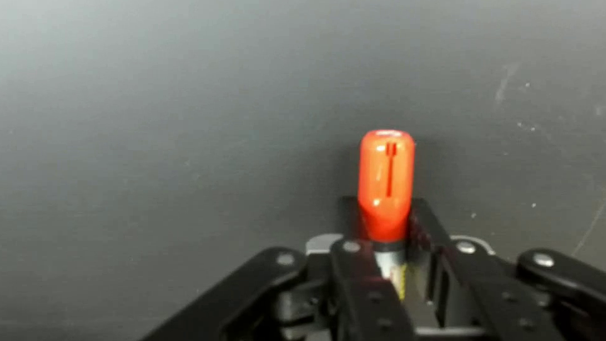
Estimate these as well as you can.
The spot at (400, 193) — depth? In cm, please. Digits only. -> 15.8
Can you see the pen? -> Yes.
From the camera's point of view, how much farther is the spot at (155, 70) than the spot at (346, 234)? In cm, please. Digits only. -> 4.5
